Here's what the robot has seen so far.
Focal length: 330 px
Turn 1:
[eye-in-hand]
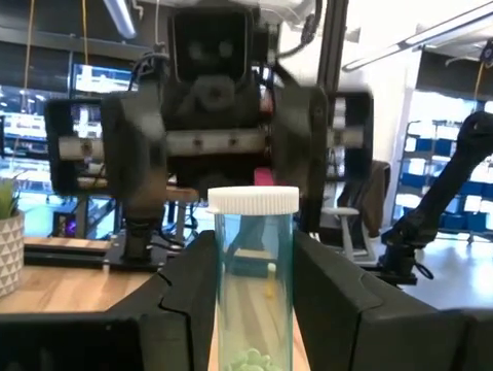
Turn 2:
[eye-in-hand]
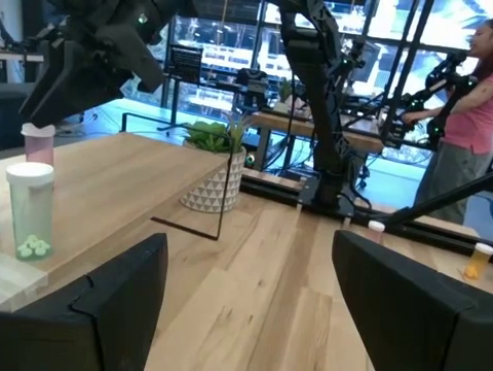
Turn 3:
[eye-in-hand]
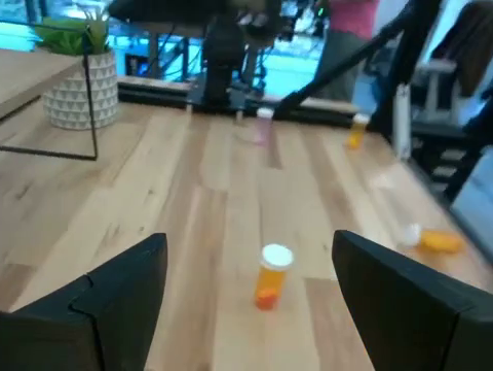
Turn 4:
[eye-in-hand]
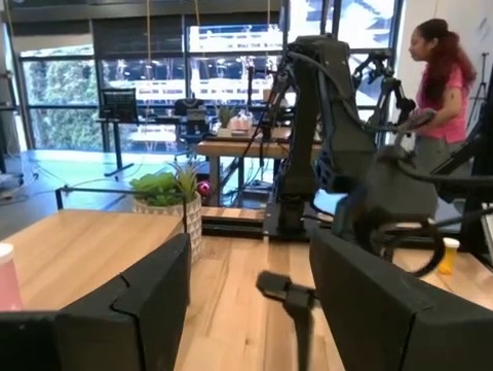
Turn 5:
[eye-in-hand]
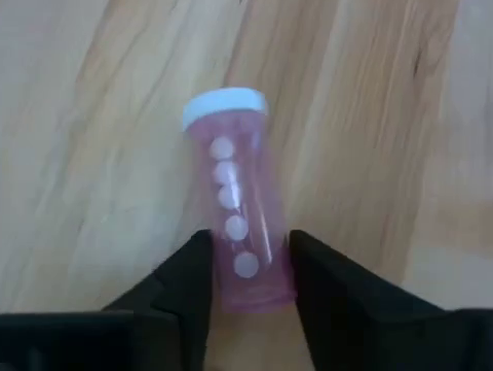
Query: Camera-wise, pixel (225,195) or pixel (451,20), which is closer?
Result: Pixel (225,195).
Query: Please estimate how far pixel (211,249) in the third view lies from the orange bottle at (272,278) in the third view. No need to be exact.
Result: Roughly 0.1 m.
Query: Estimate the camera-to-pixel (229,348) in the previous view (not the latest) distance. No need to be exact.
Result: The camera is 0.4 m from pixel (229,348) in the previous view (not the latest).
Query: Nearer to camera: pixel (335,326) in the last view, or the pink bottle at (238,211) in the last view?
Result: The nearer one is pixel (335,326) in the last view.
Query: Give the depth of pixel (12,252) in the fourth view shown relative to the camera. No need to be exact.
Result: Approximately 0.2 m.
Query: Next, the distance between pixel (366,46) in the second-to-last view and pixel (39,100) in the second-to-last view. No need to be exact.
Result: The distance is about 4.3 m.
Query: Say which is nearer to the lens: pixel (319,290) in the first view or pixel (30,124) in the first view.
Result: Pixel (319,290) in the first view is closer to the camera.
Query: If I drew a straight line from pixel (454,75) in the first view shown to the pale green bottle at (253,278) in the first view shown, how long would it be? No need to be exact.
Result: I get 5.3 m.
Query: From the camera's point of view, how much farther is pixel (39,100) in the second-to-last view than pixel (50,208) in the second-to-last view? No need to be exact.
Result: I'd say 1.4 m.
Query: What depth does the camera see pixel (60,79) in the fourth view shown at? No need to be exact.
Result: Approximately 4.3 m.
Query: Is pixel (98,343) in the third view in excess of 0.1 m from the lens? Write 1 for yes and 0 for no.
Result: 0
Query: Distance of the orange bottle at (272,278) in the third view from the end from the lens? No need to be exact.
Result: That's 0.3 m.
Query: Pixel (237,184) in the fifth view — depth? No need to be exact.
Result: Looks like 0.1 m.
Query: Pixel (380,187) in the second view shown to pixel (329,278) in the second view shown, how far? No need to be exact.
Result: Roughly 3.3 m in a straight line.
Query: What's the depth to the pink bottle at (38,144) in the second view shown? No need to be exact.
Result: The camera is 0.3 m from the pink bottle at (38,144) in the second view shown.
